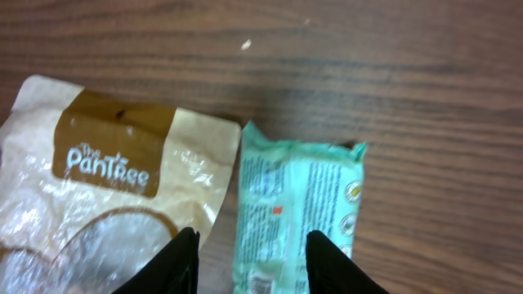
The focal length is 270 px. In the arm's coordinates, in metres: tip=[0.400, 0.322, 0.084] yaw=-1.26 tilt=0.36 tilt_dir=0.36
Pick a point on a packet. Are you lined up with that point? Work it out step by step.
Packet: pixel (300, 176)
Where the gripper would land: (261, 196)
Gap right in the picture ≈ 0.023 m
Gap up in the picture ≈ 0.013 m
Picture right, in the arm's axes = (cos(yaw), sin(yaw)) = (cos(-1.26), sin(-1.26)) = (0.306, -0.952)
Picture up, in the arm's axes = (-sin(yaw), cos(yaw)) = (0.952, 0.306)
Move = gap right × picture right + gap up × picture up = 0.023 × (0.306, -0.952) + 0.013 × (0.952, 0.306) = (0.019, -0.018) m
Target = tip + move = (0.400, 0.322) + (0.019, -0.018) = (0.419, 0.304) m
Distance to move = √(0.019² + (-0.018)²) = 0.026 m
Lined up (within 0.02 m)? 0.026 ≥ 0.02, so no
